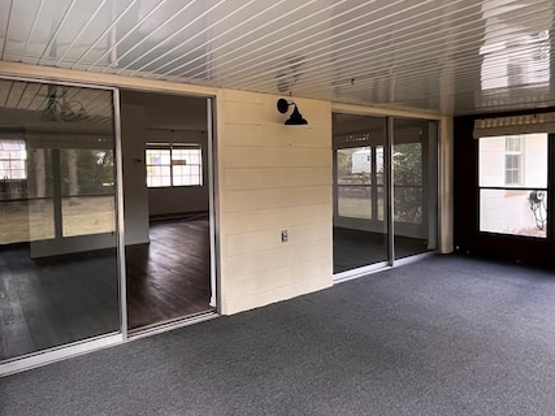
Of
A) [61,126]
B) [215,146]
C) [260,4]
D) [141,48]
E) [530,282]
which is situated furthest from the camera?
[530,282]

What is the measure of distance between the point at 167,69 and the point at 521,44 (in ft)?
8.44

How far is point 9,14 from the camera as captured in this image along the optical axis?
6.09 ft

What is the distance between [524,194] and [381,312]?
3.43 meters

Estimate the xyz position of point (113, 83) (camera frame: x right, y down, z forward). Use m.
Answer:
(-1.40, -1.06, 3.20)

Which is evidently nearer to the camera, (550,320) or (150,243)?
(550,320)

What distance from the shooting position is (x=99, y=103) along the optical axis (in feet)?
10.5

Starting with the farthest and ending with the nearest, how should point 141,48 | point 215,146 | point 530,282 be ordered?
point 530,282
point 215,146
point 141,48

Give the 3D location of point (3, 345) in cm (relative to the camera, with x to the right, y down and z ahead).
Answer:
(-209, 104, 290)

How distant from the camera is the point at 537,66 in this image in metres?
3.39

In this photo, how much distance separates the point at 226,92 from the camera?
389 cm

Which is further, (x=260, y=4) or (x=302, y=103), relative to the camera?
(x=302, y=103)

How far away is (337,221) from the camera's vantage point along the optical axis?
201 inches

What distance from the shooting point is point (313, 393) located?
2664 millimetres

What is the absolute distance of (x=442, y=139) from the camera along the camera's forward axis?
21.4 feet

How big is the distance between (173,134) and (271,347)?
8705 millimetres

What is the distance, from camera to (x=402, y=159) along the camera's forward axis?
233 inches

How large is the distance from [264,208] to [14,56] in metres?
2.62

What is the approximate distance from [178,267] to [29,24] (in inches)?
162

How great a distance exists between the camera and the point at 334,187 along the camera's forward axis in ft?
16.9

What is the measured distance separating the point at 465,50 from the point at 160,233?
7.09 meters

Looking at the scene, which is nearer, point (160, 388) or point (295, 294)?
point (160, 388)

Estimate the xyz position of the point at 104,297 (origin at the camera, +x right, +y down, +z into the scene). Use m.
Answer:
(-1.55, 0.79, 3.45)
